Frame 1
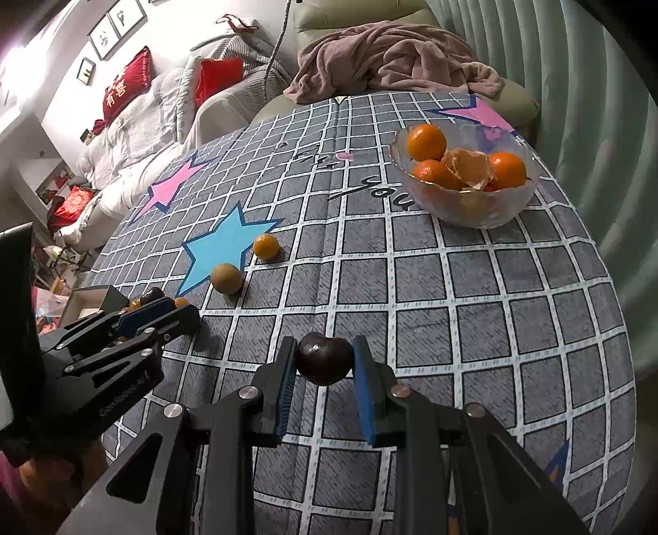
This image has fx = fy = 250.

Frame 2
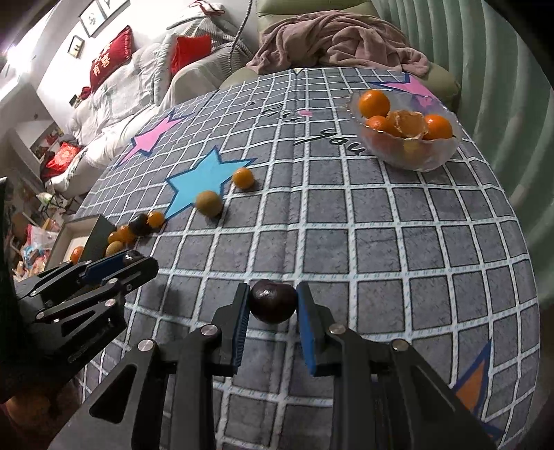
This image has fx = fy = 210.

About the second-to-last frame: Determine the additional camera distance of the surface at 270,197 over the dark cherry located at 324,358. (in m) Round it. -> around 0.16 m
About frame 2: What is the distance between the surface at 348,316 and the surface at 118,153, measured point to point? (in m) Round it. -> around 0.63 m
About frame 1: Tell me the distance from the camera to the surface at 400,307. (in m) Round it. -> around 0.16 m
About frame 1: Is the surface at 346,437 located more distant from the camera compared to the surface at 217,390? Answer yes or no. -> no
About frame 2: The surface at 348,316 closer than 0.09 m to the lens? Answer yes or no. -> no
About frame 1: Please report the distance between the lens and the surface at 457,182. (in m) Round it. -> around 0.16 m
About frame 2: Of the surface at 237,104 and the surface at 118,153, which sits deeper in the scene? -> the surface at 118,153
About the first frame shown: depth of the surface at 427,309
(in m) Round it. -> around 0.15 m
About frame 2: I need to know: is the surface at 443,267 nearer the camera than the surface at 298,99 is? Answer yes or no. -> yes
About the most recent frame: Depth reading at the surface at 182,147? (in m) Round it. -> around 0.32 m
